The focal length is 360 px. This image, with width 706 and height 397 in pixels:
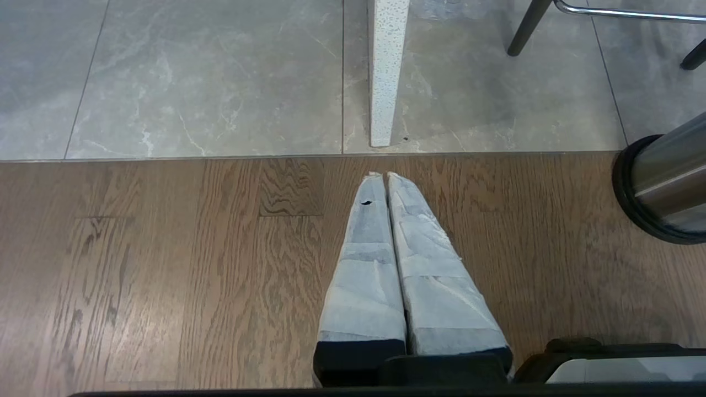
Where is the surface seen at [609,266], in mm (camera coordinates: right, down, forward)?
(499, 116, 687)

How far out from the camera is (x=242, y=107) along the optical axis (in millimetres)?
823

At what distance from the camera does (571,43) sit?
0.853 m

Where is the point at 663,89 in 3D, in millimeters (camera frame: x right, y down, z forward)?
(709, -267, 805)

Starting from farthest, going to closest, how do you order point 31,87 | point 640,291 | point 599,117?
1. point 31,87
2. point 599,117
3. point 640,291

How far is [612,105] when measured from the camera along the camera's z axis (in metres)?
0.796

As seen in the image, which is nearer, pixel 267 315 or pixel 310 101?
pixel 267 315

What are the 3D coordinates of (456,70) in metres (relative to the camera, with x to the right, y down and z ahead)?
(0.246, -0.321, 0.838)

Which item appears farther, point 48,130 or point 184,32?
point 184,32

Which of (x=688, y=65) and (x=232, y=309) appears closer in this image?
(x=232, y=309)

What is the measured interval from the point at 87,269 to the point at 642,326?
3.511 feet

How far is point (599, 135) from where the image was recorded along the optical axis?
0.773 meters

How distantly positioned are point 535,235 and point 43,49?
1241 millimetres

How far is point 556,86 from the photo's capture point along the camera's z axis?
816 mm

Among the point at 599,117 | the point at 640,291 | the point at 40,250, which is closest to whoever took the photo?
the point at 640,291

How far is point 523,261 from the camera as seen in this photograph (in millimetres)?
695

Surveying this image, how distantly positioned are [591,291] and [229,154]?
782 millimetres

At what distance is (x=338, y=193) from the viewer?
750 millimetres

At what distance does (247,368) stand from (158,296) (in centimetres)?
22.4

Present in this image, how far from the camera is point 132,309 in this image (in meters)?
0.686

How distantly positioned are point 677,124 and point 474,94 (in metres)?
0.439

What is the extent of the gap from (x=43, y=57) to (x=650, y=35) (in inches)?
58.53

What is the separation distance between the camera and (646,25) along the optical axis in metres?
0.859
